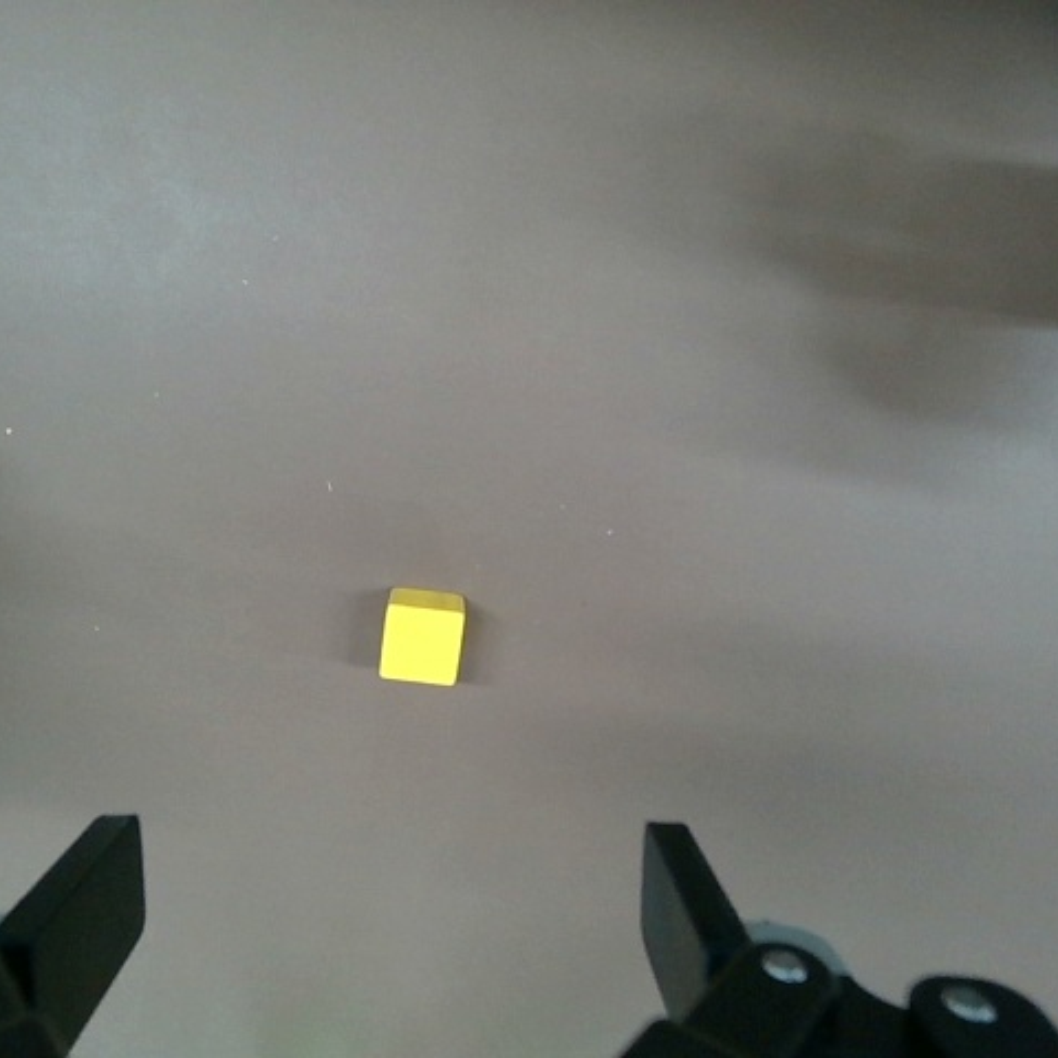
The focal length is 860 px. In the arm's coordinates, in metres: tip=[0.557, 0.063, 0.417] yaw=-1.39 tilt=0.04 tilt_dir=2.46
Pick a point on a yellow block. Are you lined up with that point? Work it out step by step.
Yellow block: pixel (424, 622)
Going straight down, the gripper lands at: (455, 531)
Offset right in the picture ≈ -0.019 m
Offset up in the picture ≈ -0.050 m
Picture right, in the arm's axes = (cos(yaw), sin(yaw)) = (cos(-1.39), sin(-1.39)) = (0.180, -0.984)
Picture up, in the arm's axes = (-sin(yaw), cos(yaw)) = (0.984, 0.180)
Move = offset right * picture right + offset up * picture up = -0.019 * (0.180, -0.984) + (-0.050) * (0.984, 0.180) = (-0.053, 0.010) m
Goal = tip + move = (0.557, 0.063) + (-0.053, 0.010) = (0.504, 0.073) m
Distance to move = sqrt((-0.053)^2 + 0.010^2) = 0.054 m
Lined up (within 0.02 m)? 0.054 >= 0.02, so no
